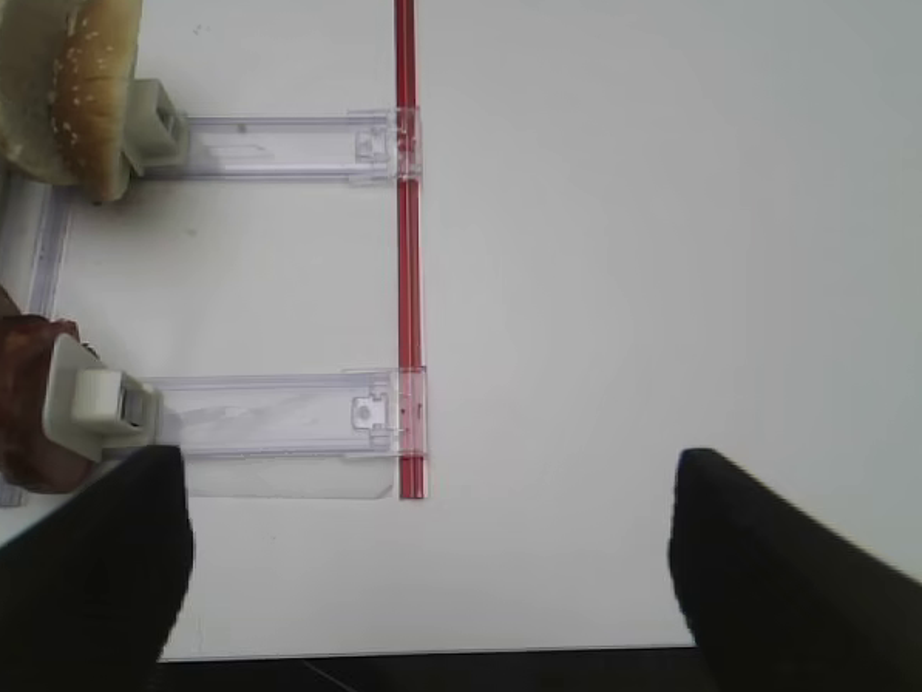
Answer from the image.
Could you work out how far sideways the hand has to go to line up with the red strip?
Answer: 1.0 cm to the left.
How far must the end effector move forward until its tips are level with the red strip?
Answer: 26.1 cm.
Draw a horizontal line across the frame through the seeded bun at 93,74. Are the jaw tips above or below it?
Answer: Below.
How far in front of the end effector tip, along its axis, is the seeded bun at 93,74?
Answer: 20.0 cm.
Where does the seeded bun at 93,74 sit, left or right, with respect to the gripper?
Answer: Left.
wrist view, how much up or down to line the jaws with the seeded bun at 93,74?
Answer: 4.7 cm up.
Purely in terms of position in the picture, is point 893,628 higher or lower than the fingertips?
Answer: Lower.
